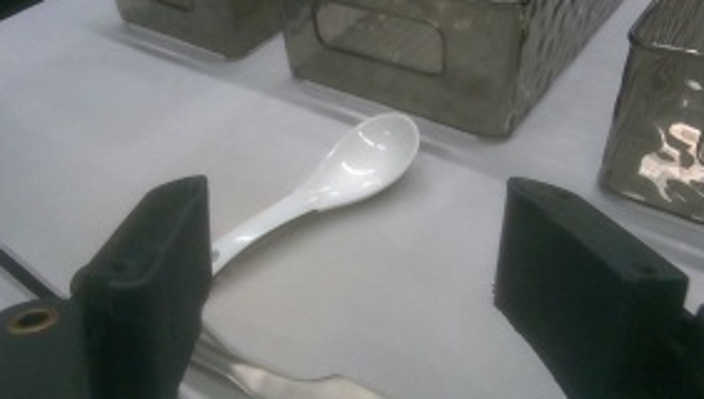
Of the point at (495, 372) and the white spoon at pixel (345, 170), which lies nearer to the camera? point at (495, 372)
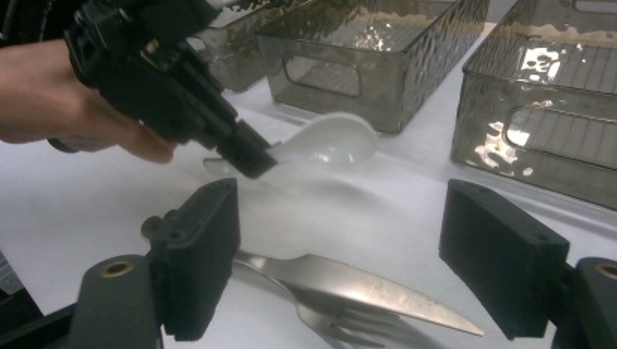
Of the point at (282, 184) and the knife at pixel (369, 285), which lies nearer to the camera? knife at pixel (369, 285)
